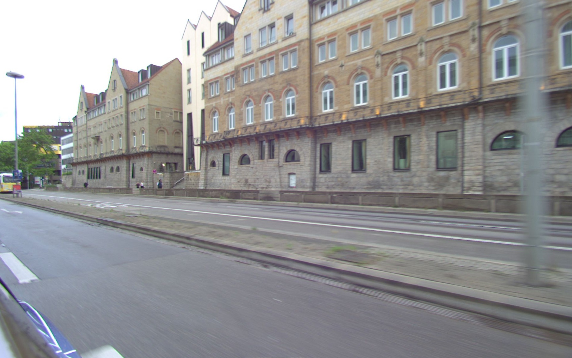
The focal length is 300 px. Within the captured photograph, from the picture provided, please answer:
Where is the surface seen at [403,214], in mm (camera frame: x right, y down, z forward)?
(6262, 1847, 15258)

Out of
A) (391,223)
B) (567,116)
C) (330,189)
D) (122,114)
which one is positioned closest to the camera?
(391,223)

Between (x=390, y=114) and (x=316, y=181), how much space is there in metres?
7.42

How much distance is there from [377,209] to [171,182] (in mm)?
32429

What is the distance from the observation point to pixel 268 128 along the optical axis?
89.0 ft

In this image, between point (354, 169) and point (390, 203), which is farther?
point (354, 169)

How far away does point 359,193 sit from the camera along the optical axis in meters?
17.4

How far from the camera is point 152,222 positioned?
10472 millimetres

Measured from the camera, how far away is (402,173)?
19.6m

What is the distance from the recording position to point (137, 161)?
46.5 metres

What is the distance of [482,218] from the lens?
12876 mm

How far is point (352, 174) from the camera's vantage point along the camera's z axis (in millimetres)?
22004

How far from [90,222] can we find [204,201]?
48.2 ft

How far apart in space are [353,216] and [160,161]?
124 feet

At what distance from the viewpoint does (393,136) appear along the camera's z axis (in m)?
20.0

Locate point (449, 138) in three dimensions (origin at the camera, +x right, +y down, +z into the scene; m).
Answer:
(10.10, -2.29, 17.93)

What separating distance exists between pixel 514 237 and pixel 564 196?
9.68 metres

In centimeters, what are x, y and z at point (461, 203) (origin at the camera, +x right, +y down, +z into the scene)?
(846, 115, 1398)

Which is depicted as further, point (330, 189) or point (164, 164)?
point (164, 164)

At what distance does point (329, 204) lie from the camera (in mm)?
18756

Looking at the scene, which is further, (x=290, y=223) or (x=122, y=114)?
(x=122, y=114)

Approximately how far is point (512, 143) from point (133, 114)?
1927 inches

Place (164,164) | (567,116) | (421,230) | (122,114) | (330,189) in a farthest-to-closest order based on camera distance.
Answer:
(122,114)
(164,164)
(330,189)
(567,116)
(421,230)
